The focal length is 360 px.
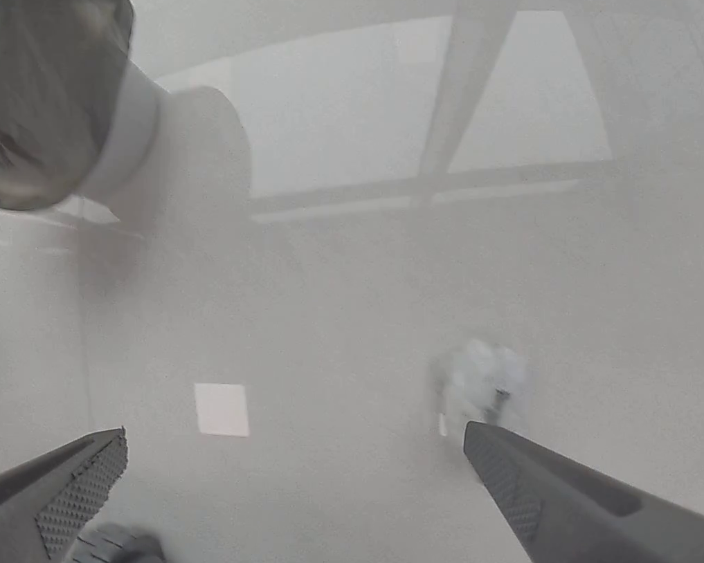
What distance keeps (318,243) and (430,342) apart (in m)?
0.138

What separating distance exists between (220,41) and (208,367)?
0.376 m

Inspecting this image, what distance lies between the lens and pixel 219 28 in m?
0.353

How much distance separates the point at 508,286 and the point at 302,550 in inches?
13.26

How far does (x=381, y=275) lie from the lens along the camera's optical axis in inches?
12.99

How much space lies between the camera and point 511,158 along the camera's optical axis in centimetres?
31.8

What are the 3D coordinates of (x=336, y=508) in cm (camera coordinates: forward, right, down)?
(32.9, -1.0, 22.7)

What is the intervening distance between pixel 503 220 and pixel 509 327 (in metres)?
0.096

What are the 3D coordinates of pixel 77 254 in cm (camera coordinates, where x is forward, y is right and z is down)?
(36.4, -33.8, -3.0)

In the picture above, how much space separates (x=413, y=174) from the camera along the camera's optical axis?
1.076 feet

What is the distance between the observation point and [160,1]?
36.4 cm

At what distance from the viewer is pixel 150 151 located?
0.358 metres

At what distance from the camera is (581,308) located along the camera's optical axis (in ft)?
1.011

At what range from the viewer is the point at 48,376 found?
367mm

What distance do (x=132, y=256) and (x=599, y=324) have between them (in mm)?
483

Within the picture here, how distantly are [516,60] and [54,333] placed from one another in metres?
0.629

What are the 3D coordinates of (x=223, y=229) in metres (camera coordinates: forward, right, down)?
(0.347, -0.130, -0.053)

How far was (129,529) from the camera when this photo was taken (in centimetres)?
35.1
